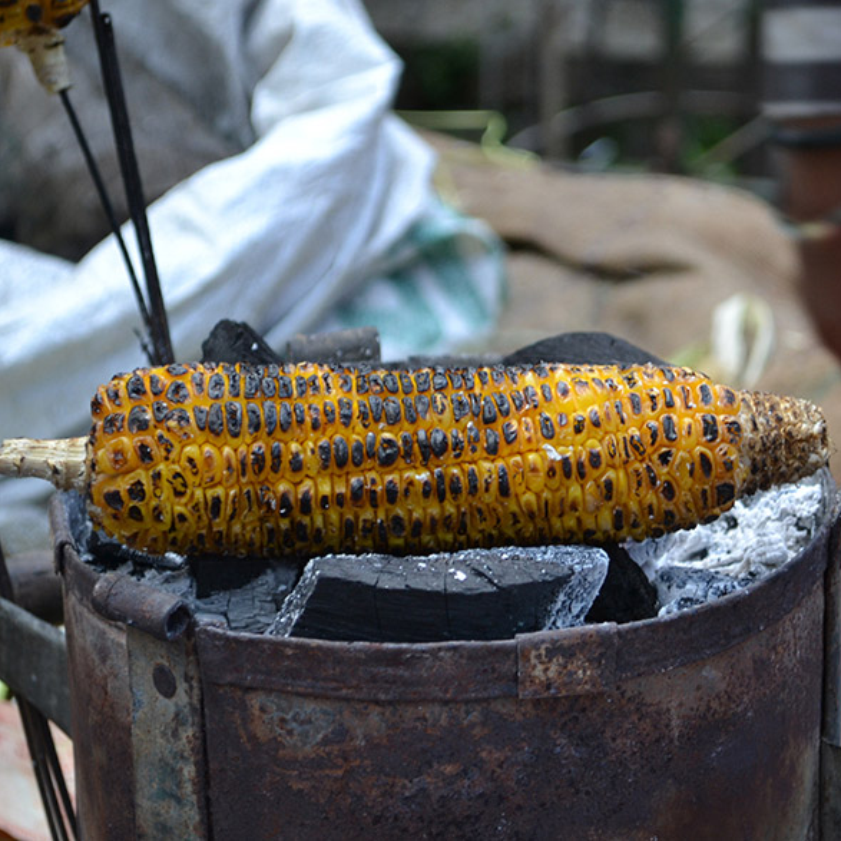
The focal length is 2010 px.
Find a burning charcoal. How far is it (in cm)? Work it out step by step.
Position in the image: (441, 595)
Opposite edges: (281, 609), (602, 580)
Apparent size = √((602 - 281)² + (609 - 580)²) = 322 px
Actual size ≈ 8.0 cm
Distance from the camera = focal length · actual size / apparent size = 2010 · 8.0 / 322 = 49.9 cm
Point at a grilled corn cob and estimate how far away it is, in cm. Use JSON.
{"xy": [426, 456], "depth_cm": 51.1}
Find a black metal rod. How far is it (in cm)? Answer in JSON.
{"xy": [131, 179], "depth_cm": 59.9}
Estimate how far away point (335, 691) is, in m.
0.478
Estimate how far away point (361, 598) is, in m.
0.496
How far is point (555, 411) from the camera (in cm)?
51.7
